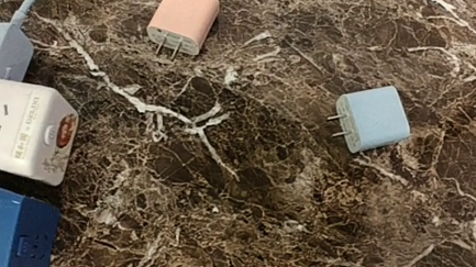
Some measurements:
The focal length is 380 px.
Which side edge of the image, right or left, would the white power strip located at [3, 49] reach if pushed sideways along the longest route out?
Answer: right
Which side edge of the image is the white power strip close to, left or right?
Answer: left
Which side of the plug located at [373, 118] would you tap to send it toward the middle of the picture, right or left?
Answer: right
